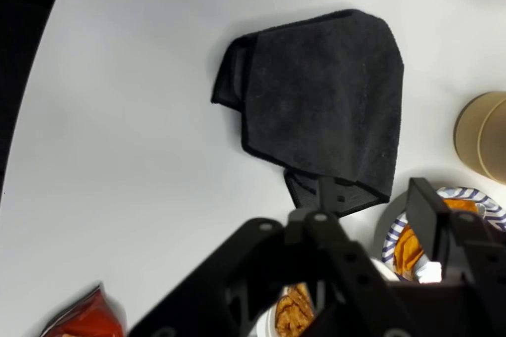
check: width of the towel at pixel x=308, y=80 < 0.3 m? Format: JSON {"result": true}
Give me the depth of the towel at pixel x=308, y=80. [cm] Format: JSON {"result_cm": 34.5}
